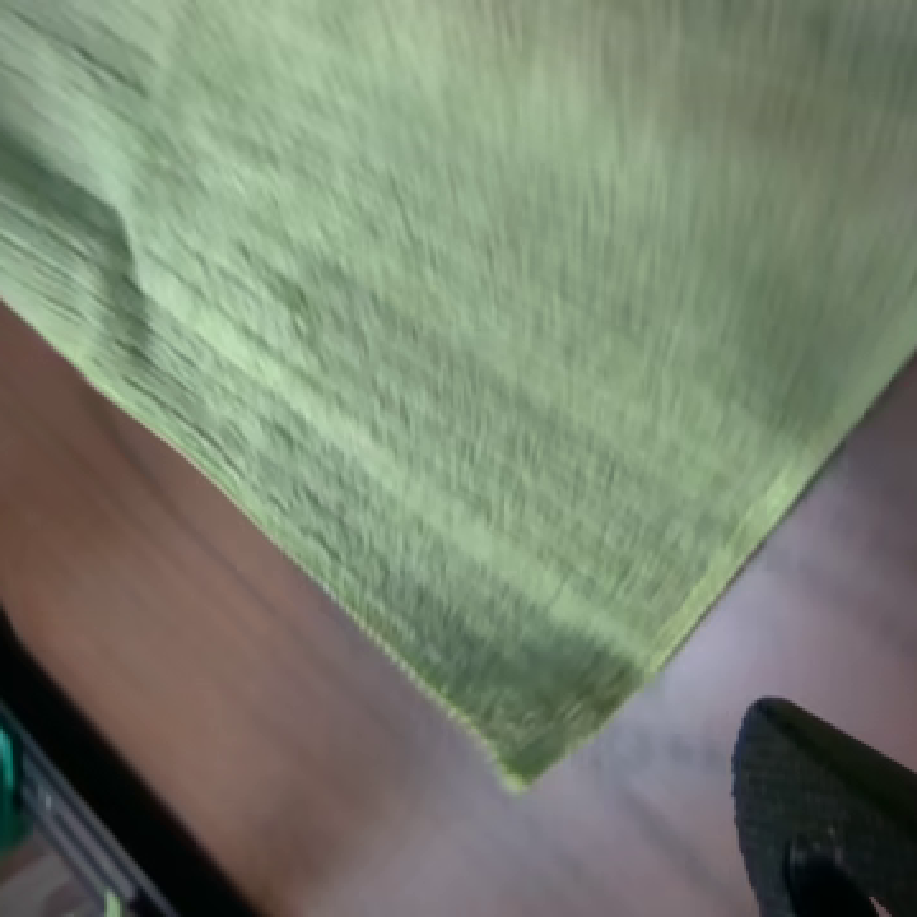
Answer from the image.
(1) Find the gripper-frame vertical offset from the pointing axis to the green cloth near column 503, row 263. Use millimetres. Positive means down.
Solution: -41
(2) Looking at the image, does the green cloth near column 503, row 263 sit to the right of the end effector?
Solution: yep
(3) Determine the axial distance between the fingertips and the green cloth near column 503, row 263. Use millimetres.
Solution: 75
